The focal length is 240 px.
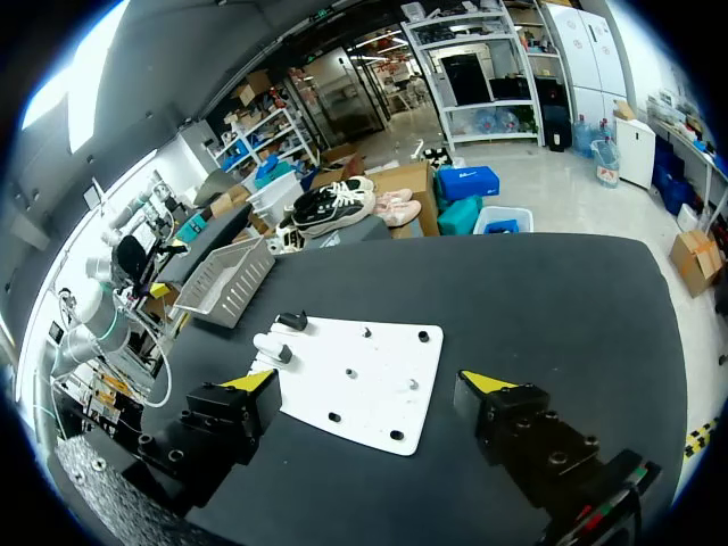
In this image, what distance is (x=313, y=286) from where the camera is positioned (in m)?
0.459

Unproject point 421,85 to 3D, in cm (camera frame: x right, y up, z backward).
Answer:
(113.3, 431.8, -375.7)

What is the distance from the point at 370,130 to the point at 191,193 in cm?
402.1

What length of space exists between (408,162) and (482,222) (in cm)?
185.6

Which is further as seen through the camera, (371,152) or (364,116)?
(364,116)

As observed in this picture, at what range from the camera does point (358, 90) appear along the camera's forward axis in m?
3.861

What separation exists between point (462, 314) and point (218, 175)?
4548 mm

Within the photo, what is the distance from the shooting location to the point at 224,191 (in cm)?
320.6

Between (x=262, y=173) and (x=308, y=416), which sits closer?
(x=308, y=416)

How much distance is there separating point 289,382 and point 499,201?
1.876 meters

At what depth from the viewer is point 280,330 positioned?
400 millimetres

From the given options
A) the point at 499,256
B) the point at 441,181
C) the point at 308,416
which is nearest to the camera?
the point at 308,416

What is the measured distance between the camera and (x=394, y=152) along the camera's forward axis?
3146mm

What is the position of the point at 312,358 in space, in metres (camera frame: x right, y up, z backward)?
(-0.082, -0.107, -0.331)

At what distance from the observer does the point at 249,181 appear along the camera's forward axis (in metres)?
2.386

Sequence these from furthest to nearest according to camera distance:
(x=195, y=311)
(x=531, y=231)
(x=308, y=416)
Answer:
(x=531, y=231) → (x=195, y=311) → (x=308, y=416)

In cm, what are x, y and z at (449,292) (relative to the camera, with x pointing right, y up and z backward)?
(11.3, -1.0, -32.1)

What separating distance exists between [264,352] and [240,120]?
4.393 m

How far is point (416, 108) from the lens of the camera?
423.4 cm

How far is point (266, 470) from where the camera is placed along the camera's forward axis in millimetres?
236

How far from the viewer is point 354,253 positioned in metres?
0.478

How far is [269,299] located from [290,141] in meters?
3.606

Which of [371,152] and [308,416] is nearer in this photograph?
[308,416]
